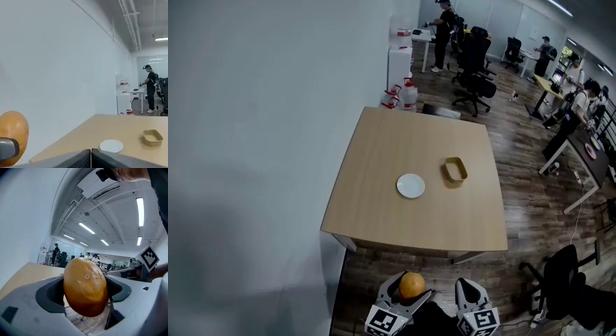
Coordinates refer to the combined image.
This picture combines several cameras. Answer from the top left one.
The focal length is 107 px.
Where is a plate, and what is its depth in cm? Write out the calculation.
Location: (111, 145)
Edges: (98, 146), (123, 146)
Size in pixels = 123 − 98 = 25 px
Physical size ≈ 15.8 cm
Depth = focal length × physical size / size in pixels = 107 × 15.8 / 25 = 67.6 cm
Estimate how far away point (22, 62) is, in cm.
53.2
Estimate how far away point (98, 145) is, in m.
0.682
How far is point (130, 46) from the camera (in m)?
4.891
